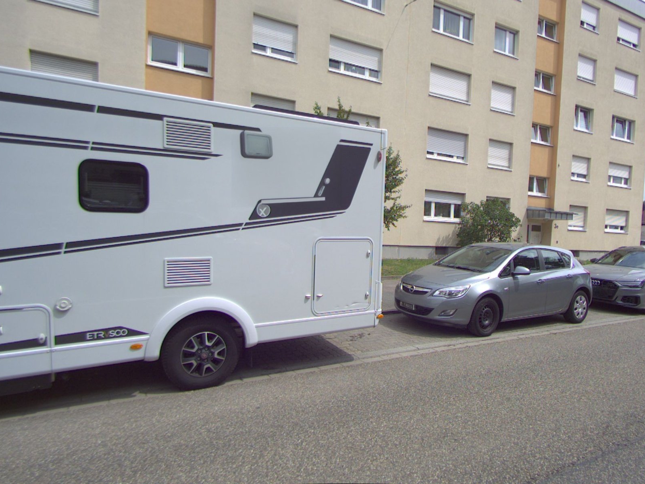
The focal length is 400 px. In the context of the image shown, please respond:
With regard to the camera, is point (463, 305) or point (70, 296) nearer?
point (70, 296)

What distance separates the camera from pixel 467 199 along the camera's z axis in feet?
60.5

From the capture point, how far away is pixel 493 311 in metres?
6.50

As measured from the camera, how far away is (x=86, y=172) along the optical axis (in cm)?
355

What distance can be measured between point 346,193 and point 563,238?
2214 centimetres

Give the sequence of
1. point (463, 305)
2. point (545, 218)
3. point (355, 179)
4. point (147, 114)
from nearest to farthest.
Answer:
point (147, 114), point (355, 179), point (463, 305), point (545, 218)

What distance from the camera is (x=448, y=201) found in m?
18.8

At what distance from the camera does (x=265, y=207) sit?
4202 millimetres

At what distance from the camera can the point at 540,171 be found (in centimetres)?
2146

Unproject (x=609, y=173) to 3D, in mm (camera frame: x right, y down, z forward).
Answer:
(17986, -4149, 23771)

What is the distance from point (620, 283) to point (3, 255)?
10741 millimetres

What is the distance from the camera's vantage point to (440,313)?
245 inches

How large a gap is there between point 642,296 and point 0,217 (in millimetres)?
11230

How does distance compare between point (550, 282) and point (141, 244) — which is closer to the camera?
point (141, 244)

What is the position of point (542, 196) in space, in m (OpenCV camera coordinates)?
(12.44, -2.45, 21.66)

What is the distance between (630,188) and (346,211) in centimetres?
2811

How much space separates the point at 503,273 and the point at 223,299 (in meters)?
4.80

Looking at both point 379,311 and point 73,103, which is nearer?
point 73,103

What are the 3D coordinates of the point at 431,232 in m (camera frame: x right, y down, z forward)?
(5.12, -0.43, 18.31)

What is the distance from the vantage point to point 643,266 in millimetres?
9042

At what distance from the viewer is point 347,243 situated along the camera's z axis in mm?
4700

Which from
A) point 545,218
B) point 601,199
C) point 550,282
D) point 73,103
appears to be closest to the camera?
point 73,103

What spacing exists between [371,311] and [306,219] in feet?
4.59
